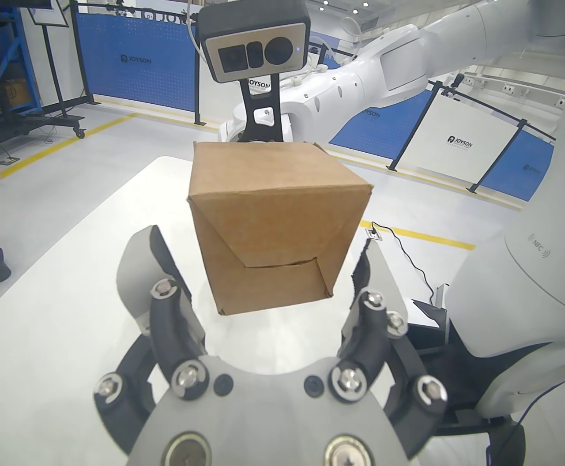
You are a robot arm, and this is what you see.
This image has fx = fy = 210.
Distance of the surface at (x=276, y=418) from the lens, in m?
0.051 m

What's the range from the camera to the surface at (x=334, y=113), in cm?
30.7 cm

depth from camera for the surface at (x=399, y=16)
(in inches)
151.5 in

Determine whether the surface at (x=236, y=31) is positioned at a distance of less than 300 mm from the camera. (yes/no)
yes

